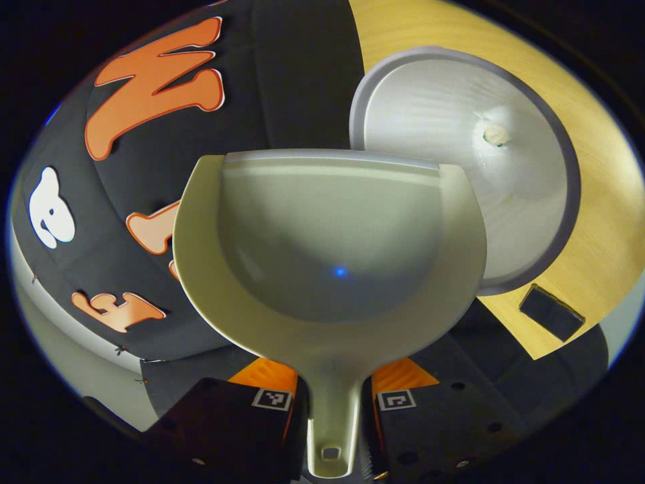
[request] Camera-to-dustpan at (332,255) range? No need to be exact.
[reply] approx. 170 mm
[request] Camera-to-spot at (329,286) range? No need to be exact.
[reply] approx. 166 mm
[request] Camera-to-spot at (314,285) range? No need to be exact.
[reply] approx. 166 mm
[request] Camera-to-spot at (436,289) range? No need to be exact.
[reply] approx. 134 mm
[request] Camera-to-spot at (447,304) range? No need to be exact.
[reply] approx. 116 mm
[request] Camera-to-spot at (350,329) range? No need to be exact.
[reply] approx. 139 mm
[request] If I drew a straight line from the spot at (269,231) to the dustpan at (332,255), how long would it be? No need to be exact.
[reply] approx. 56 mm
